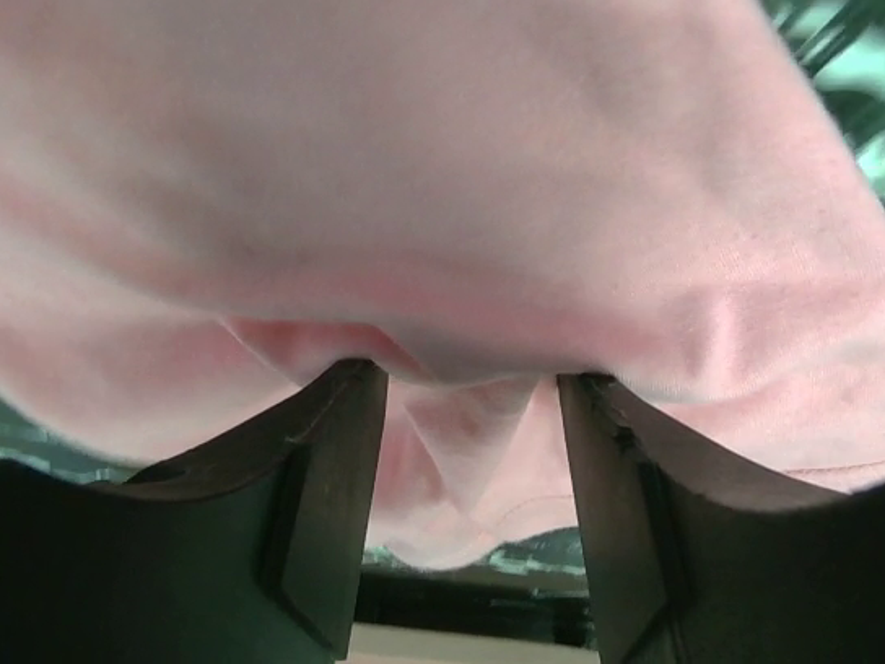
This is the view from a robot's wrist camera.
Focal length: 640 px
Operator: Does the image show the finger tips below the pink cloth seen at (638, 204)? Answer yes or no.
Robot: yes
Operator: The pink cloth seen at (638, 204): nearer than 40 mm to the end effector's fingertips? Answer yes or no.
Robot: no
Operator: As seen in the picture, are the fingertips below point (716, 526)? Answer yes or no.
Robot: no
